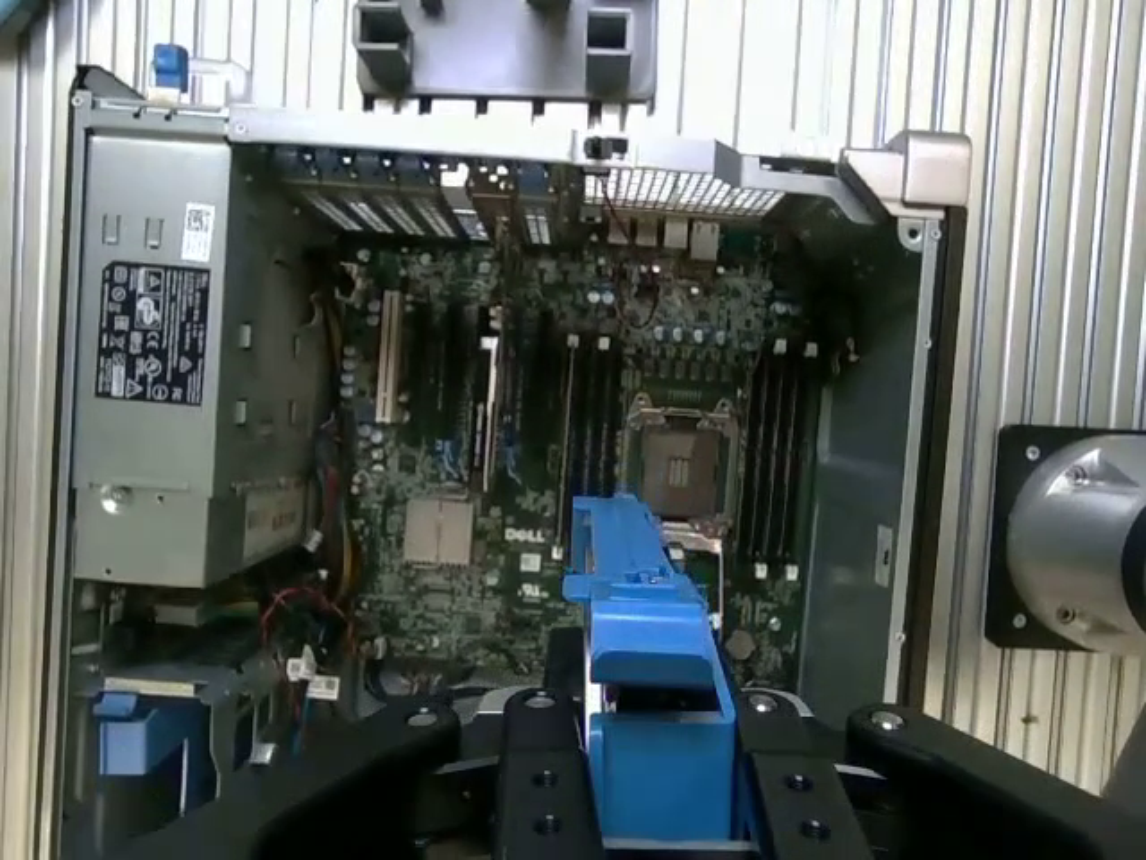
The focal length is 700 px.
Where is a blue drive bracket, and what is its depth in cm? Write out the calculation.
Location: (663, 733)
Endpoints: (590, 677), (718, 658)
Apparent size = √((718 - 590)² + (677 - 658)²) = 129 px
True size ≈ 2.0 cm
Depth = focal length · true size / apparent size = 700 · 2.0 / 129 = 10.9 cm
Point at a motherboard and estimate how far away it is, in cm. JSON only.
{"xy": [547, 393], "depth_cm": 46.9}
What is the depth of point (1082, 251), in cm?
49.3
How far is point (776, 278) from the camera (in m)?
0.470
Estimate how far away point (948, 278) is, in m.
0.324
